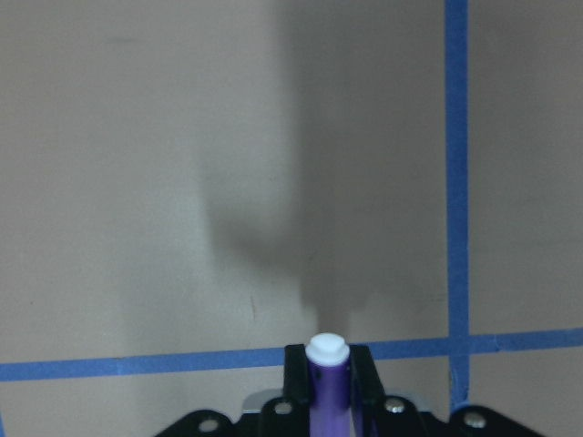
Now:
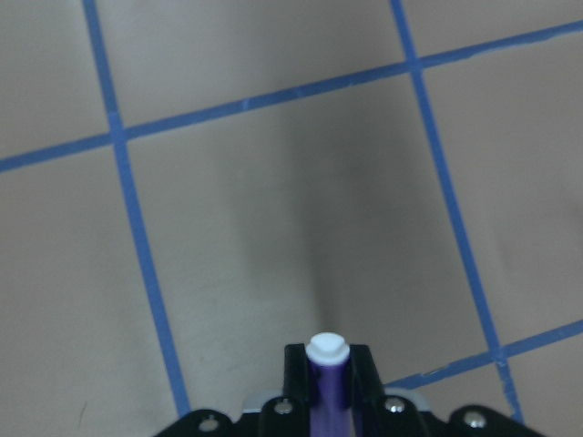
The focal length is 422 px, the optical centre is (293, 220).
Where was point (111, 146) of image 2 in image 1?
out of view
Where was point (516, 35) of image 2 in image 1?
out of view
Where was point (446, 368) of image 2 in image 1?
out of view
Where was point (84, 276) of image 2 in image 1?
[346, 49]
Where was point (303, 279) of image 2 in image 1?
out of view
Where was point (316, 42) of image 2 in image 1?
out of view
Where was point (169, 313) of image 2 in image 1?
[468, 141]
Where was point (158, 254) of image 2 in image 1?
[475, 37]
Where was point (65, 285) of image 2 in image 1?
[313, 58]
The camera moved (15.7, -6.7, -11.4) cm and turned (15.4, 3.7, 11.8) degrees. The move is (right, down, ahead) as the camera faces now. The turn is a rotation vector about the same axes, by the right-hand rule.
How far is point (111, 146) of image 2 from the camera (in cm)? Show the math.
Same point in image 1: out of view, so can't triangulate
Depth by eye ≈ 32.5 cm
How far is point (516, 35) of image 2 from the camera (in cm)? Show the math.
Same point in image 1: out of view, so can't triangulate
Depth by eye ≈ 35.9 cm
